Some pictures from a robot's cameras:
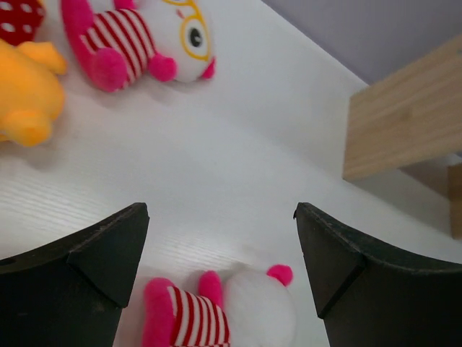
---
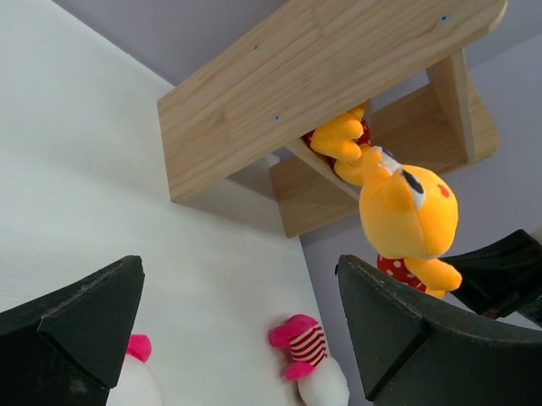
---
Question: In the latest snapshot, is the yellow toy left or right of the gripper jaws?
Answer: Right.

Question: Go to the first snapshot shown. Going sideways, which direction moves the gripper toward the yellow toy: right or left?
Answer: Left.

